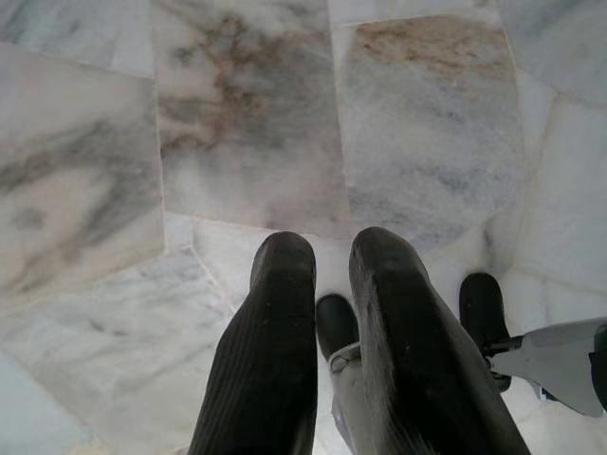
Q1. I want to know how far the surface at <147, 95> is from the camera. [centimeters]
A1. About 66.3 cm.

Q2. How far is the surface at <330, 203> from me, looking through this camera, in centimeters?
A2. Roughly 65.6 cm from the viewpoint.

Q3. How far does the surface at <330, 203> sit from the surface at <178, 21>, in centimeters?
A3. roughly 41.5 cm

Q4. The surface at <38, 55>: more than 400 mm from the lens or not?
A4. yes

